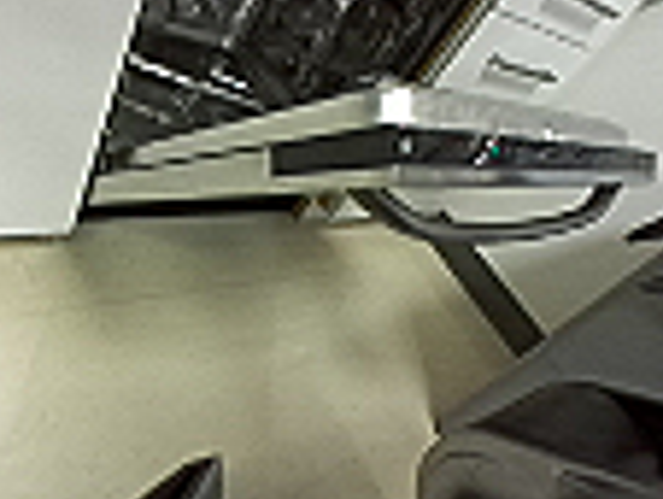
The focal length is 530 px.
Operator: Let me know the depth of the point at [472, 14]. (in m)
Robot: 0.92 meters.
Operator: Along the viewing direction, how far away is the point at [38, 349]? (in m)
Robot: 0.82 meters.
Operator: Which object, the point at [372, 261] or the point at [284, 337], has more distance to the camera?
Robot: The point at [372, 261].
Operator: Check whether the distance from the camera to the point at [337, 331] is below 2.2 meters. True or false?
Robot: True.
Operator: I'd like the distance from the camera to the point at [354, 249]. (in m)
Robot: 1.45 meters.
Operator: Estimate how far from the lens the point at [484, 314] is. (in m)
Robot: 1.58 meters.
